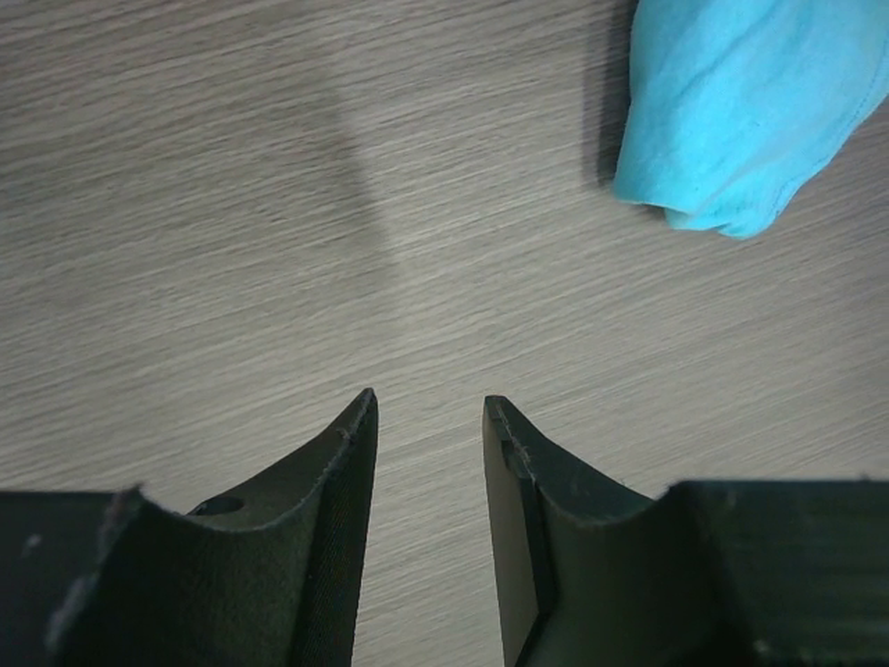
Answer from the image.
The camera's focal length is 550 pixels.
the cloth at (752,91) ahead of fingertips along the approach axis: 10.7 cm
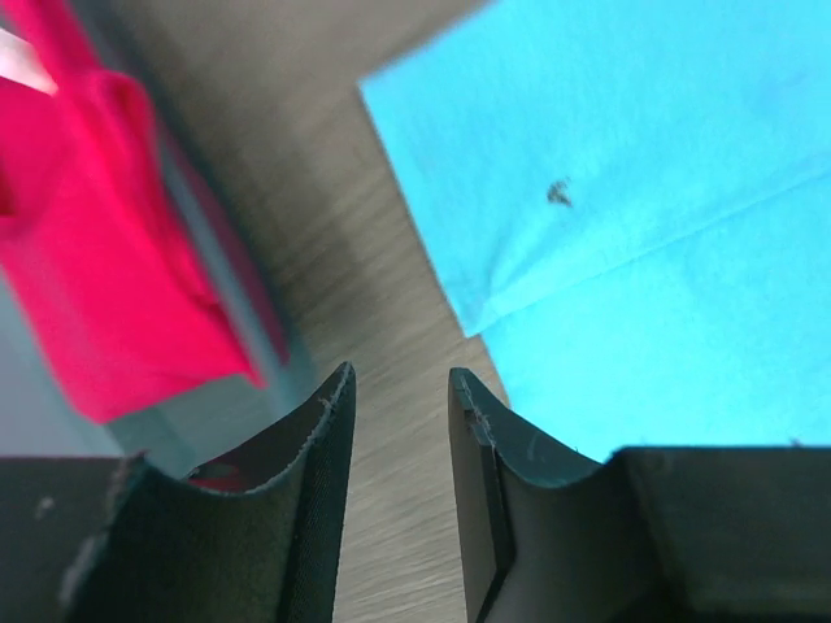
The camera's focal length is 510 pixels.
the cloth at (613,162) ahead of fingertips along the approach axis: 11.0 cm
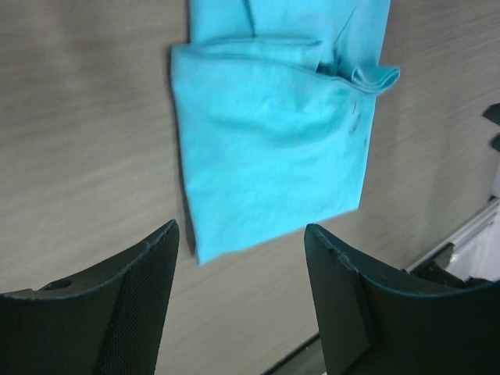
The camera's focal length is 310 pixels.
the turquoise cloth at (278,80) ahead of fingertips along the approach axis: 16.3 cm
